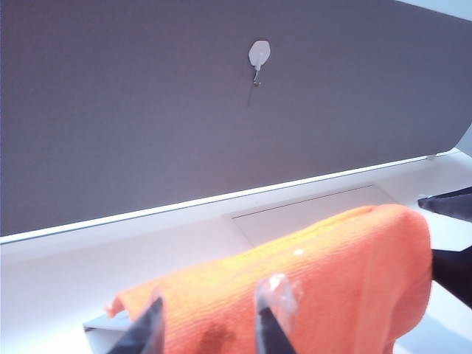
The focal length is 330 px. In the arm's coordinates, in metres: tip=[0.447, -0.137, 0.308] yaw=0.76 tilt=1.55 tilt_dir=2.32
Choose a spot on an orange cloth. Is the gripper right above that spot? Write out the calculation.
Orange cloth: at (332, 273)
Spot straight below the gripper: below the picture
Offset right in the picture ≈ 0.074 m
Offset up in the picture ≈ 0.082 m
Picture right, in the arm's axes = (cos(yaw), sin(yaw)) = (cos(0.76), sin(0.76)) = (0.725, 0.689)
Picture up, in the arm's axes = (-sin(yaw), cos(yaw)) = (-0.689, 0.725)
Move = offset right × picture right + offset up × picture up = 0.074 × (0.725, 0.689) + 0.082 × (-0.689, 0.725) = (-0.003, 0.110) m
Goal = tip + move = (0.447, -0.137) + (-0.003, 0.110) = (0.444, -0.027) m
Length of the move = √((-0.003)² + 0.110²) = 0.110 m
Lined up (within 0.02 m)? 0.110 ≥ 0.02, so no
